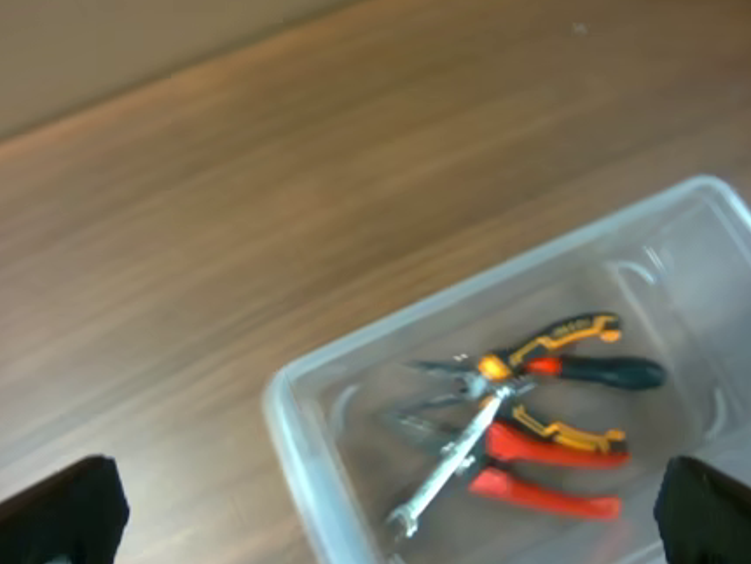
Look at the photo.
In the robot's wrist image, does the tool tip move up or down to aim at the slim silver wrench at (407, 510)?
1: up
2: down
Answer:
2: down
